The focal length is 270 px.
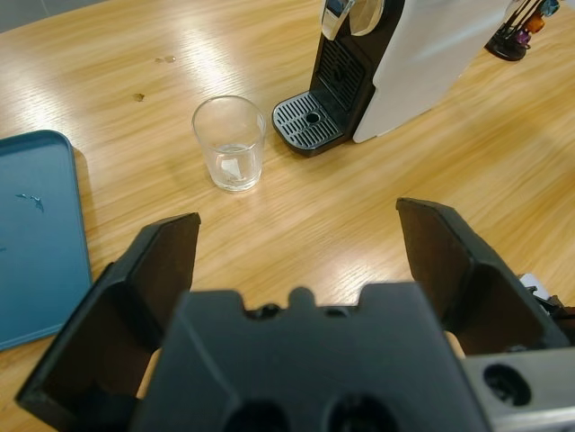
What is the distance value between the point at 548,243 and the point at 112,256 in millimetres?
570

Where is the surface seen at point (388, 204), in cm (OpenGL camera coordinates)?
(12.9, 3.9, -36.0)

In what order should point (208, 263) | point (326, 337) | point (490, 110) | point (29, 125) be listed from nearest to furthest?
1. point (326, 337)
2. point (208, 263)
3. point (29, 125)
4. point (490, 110)

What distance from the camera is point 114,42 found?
15.17 inches

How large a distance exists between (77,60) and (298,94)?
31.4cm

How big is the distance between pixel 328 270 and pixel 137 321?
254 millimetres

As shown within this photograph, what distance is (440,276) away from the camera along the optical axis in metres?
0.089

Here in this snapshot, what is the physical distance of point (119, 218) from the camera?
301 mm

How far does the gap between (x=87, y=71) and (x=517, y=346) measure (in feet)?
1.691

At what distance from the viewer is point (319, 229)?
33.3cm

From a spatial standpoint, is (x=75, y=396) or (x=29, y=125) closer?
(x=75, y=396)

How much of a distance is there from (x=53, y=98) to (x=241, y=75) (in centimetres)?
25.0

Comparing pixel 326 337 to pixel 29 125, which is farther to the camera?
pixel 29 125

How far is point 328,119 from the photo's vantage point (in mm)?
361

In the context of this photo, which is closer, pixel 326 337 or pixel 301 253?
pixel 326 337

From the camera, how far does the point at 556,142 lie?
1.489 ft

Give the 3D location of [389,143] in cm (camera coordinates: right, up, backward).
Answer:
(14.3, 13.3, -39.7)

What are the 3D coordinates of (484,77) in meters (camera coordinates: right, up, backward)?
(0.351, 0.285, -0.482)

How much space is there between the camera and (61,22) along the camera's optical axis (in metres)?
0.385

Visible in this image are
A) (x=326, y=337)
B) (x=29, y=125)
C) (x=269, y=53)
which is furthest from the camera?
(x=269, y=53)

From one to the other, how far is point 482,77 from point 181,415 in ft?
2.137

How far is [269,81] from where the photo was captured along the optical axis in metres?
0.403

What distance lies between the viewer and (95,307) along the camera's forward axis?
0.067 meters
